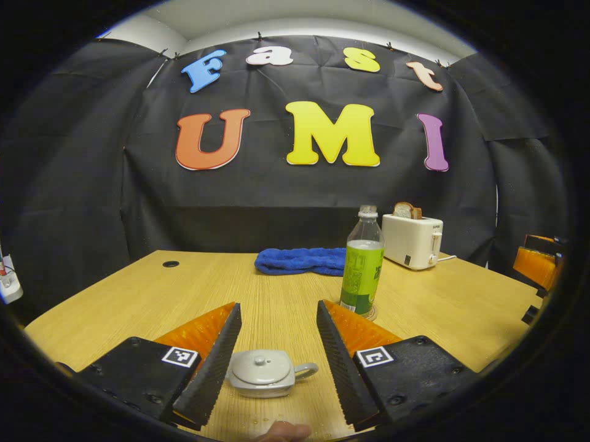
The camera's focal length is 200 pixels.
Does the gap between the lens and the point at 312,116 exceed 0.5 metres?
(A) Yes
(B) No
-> A
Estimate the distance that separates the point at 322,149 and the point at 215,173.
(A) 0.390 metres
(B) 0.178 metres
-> A
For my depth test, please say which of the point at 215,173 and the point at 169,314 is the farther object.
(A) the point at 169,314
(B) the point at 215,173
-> B
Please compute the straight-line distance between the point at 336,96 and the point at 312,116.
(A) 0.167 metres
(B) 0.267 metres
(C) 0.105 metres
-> A
